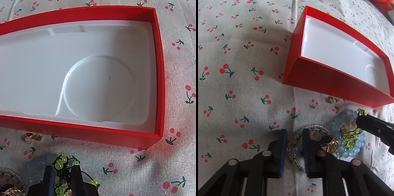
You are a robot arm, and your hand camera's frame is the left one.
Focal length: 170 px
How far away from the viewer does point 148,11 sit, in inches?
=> I'd say 4.3 inches.
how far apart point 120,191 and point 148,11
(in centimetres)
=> Roughly 13.8 centimetres.
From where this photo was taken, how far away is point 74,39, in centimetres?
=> It's roughly 13.2 centimetres from the lens.
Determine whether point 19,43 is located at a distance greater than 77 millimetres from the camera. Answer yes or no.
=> Yes.
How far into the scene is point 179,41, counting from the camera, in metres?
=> It's 0.155 metres away.
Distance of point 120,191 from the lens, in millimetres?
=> It's roughly 116 millimetres from the lens.
